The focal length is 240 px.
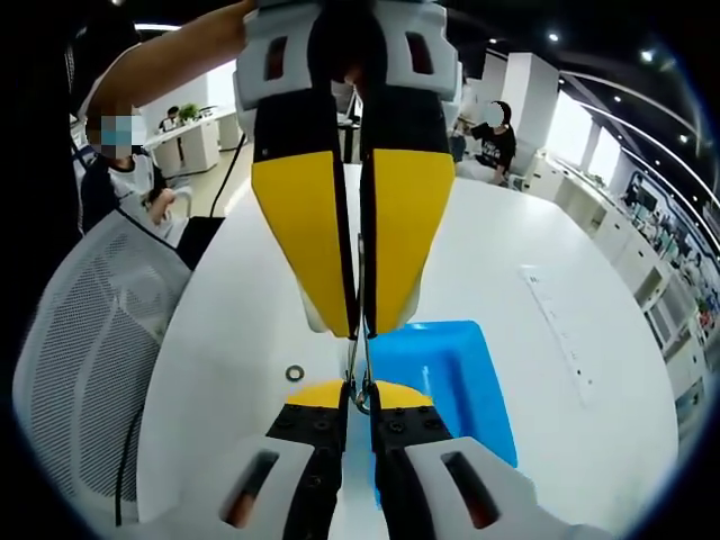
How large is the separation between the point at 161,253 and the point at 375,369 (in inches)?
12.80

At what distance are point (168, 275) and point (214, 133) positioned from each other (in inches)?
134.77

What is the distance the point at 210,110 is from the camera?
8.838 feet

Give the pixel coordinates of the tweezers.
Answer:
(358, 354)

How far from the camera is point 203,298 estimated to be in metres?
0.276

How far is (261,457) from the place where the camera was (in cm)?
4.9

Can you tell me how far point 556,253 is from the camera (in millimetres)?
454

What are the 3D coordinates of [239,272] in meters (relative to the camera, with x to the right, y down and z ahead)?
(-0.180, -0.004, 0.317)

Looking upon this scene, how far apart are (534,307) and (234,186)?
8.615 feet

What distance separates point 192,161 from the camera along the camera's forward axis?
2357mm

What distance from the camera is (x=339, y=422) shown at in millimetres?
73

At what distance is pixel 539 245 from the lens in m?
0.464

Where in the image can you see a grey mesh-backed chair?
[96, 339]

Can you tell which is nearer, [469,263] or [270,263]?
[270,263]

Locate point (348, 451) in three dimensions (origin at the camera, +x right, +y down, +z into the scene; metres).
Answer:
(-0.012, 0.161, 0.174)

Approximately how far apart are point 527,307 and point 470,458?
0.363 metres

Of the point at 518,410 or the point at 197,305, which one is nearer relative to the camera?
the point at 518,410

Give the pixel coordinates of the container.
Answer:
(456, 377)

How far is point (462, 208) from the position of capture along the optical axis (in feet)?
1.749

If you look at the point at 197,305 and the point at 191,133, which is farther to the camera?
the point at 191,133
